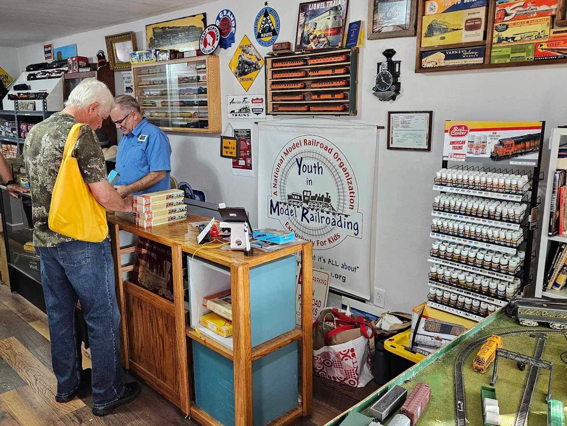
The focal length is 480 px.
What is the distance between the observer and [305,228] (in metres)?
3.84

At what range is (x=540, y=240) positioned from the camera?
260 cm

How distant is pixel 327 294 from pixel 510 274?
1.53 m

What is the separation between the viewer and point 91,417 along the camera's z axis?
8.80 feet

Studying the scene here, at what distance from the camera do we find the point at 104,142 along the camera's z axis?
5.32 meters

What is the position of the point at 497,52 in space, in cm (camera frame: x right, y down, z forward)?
(116, -87, 266)

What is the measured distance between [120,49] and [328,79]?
9.55 ft

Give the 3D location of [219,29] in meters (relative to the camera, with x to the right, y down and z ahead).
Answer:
(-0.56, -1.61, 4.20)

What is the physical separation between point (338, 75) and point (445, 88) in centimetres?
75

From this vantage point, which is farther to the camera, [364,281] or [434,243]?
[364,281]

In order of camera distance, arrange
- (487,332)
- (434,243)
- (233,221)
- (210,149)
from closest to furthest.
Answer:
1. (487,332)
2. (233,221)
3. (434,243)
4. (210,149)

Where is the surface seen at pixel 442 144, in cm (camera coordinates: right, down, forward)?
(97, -42, 299)

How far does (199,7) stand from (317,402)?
3474 millimetres

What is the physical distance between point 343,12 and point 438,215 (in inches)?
62.3

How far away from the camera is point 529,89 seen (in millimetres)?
2605

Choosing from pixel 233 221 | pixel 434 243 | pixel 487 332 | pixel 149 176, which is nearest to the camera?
pixel 487 332

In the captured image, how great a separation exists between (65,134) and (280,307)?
55.0 inches

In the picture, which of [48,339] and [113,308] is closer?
[113,308]

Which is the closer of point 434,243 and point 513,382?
point 513,382

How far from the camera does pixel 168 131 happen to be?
492cm

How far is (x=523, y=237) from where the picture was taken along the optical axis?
2.48 m

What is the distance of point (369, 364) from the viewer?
3.12 meters

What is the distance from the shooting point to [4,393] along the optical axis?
2885 millimetres
